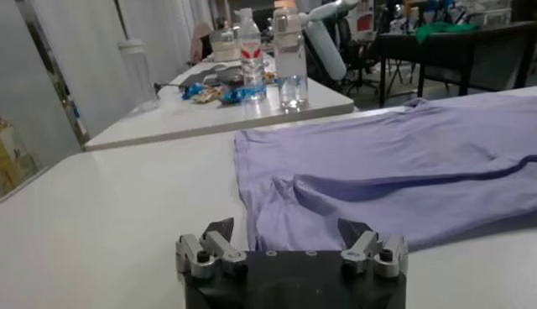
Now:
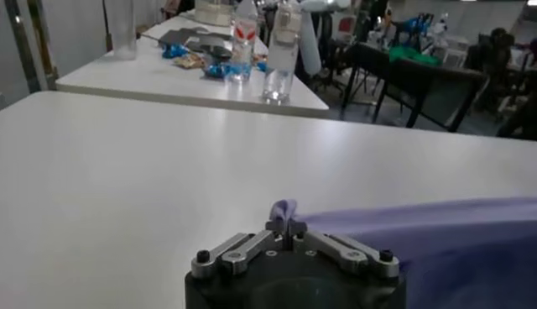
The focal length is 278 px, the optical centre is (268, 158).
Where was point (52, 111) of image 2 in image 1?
[79, 170]
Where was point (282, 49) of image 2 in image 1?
[288, 54]
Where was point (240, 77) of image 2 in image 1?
[256, 97]
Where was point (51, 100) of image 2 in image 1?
[81, 160]
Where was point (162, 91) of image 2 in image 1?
[181, 129]
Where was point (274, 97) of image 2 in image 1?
[293, 106]
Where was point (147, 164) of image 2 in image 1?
[161, 200]
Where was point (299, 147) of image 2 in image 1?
[323, 147]
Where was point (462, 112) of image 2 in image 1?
[524, 71]
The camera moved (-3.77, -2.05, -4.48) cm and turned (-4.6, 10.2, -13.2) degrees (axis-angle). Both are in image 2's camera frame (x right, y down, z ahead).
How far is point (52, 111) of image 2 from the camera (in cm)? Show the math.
Match in image 1: (79, 170)
Lens distortion: small
Corrected for the turn = (79, 170) rotated by (4.6, -10.2, 13.2) degrees = (0, 91)
Shift in x = 0 - 52 = -52 px
Pixels from centre = 0 - 268 = -268 px
Depth = (focal length * move right - pixels from centre * move ahead) / shift = (278 * (-3.77) - (-268) * (-4.48)) / (-52) = (-1048.06 - 1200.64) / (-52) = -2248.7 / (-52) = 43.2 cm
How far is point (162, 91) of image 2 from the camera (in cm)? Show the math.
Match in image 1: (181, 129)
Lens distortion: small
Corrected for the turn = (181, 129) rotated by (4.6, -10.2, 13.2) degrees = (134, 76)
Shift in x = 134 - 162 = -28 px
Pixels from centre = 134 - 268 = -134 px
Depth = (focal length * move right - pixels from centre * move ahead) / shift = (278 * (-3.77) - (-134) * (-4.48)) / (-28) = (-1048.06 - 600.32) / (-28) = -1648.38 / (-28) = 58.9 cm
